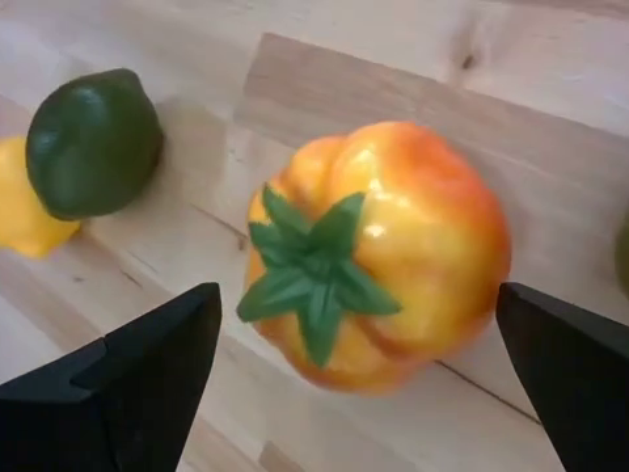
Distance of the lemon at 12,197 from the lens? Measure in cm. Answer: around 22.6 centimetres
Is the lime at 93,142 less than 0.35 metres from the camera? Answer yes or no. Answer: yes
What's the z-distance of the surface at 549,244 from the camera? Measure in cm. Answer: around 13.7 centimetres
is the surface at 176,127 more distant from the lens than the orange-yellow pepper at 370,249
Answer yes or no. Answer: yes
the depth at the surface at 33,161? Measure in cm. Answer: around 19.2 centimetres
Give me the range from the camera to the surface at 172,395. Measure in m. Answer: around 0.081 metres
